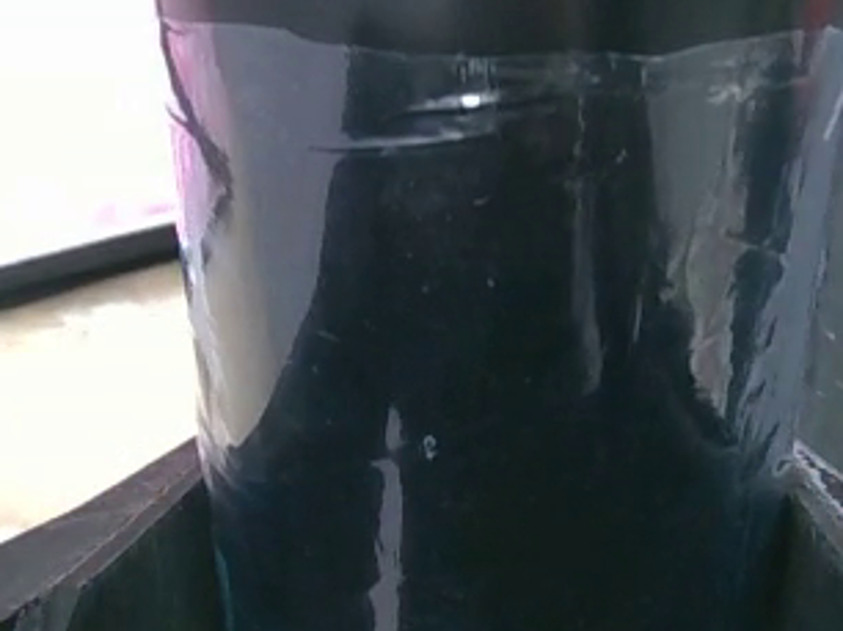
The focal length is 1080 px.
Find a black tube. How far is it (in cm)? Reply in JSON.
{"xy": [511, 70], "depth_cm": 7.7}
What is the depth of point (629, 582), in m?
0.098
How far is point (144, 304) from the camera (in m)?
0.341
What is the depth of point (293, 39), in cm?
8.0
